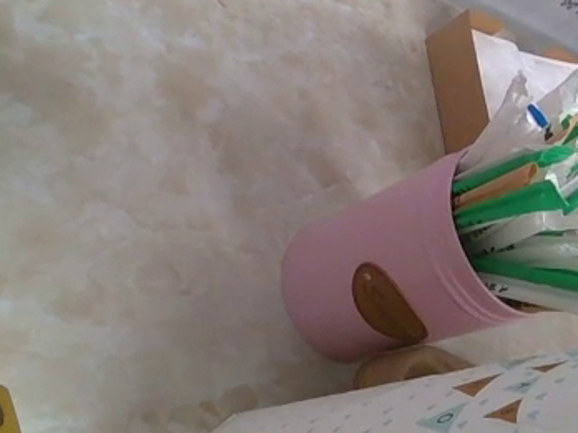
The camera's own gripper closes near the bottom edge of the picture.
Q: How far sideways must you move the gripper to be aligned with the pink holder at 346,261? Use a full sentence.
A: The lateral shift required before the jaws line up with the pink holder at 346,261 is 0.6 inches right.
Q: Along the gripper's pointing direction, would the pink holder at 346,261 lie beyond a 4 inches advance?
A: Yes.
